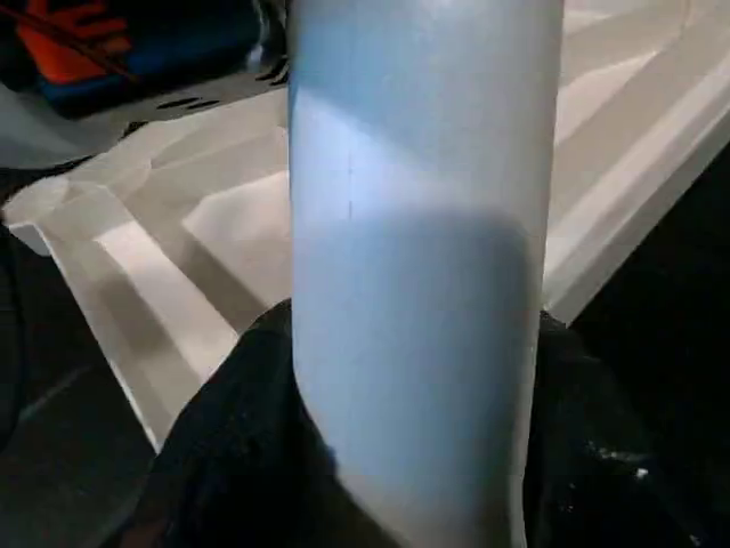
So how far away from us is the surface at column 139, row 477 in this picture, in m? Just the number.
0.224
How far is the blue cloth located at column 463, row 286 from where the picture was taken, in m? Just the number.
Not in view
